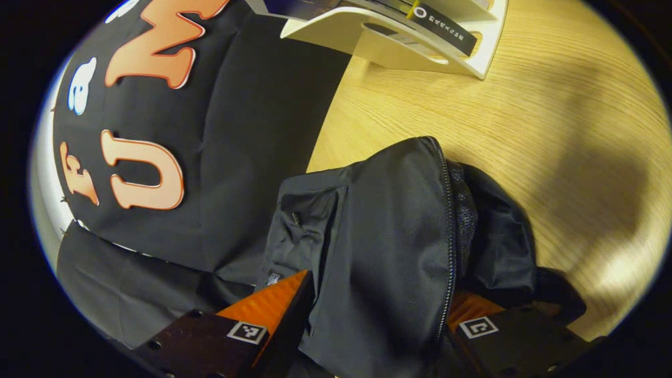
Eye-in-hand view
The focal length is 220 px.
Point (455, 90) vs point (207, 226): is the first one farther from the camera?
no
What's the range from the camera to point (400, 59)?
8.1 inches
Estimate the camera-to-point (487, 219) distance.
4.6 inches
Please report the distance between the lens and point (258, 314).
3.3 inches
